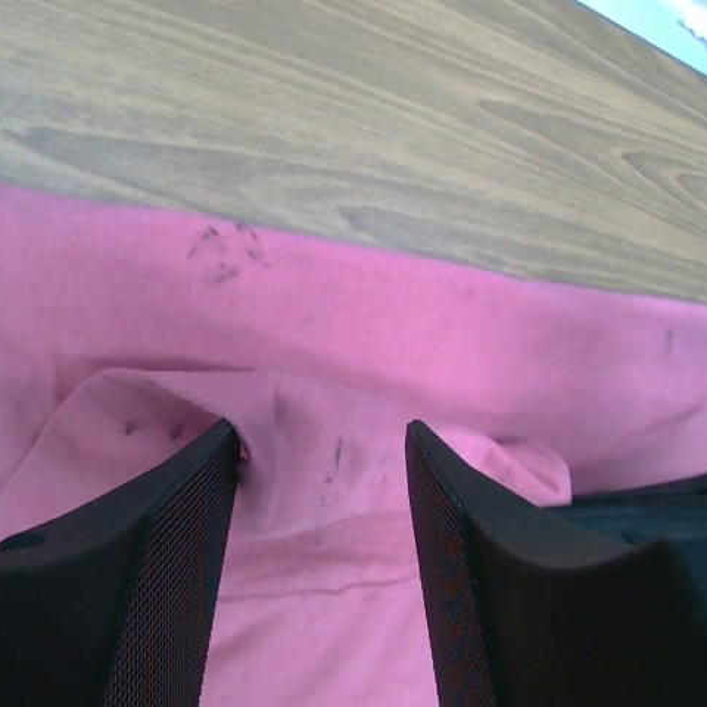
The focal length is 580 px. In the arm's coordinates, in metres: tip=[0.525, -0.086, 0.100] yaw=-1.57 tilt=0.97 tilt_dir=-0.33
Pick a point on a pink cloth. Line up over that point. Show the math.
Pink cloth: pixel (59, 339)
Going straight down, the gripper lands at: (242, 406)
Offset right in the picture ~ -0.062 m
Offset up in the picture ~ 0.025 m
Picture right, in the arm's axes = (cos(yaw), sin(yaw)) = (cos(-1.57), sin(-1.57)) = (0.001, -1.000)
Picture up, in the arm's axes = (-sin(yaw), cos(yaw)) = (1.000, 0.001)
Move = offset right * picture right + offset up * picture up = -0.062 * (0.001, -1.000) + 0.025 * (1.000, 0.001) = (0.025, 0.062) m
New position = tip + move = (0.525, -0.086) + (0.025, 0.062) = (0.550, -0.024) m
Length of the move = sqrt(0.025**2 + 0.062**2) = 0.067 m
Lined up before moving (within 0.02 m)? 0.067 >= 0.02, so no
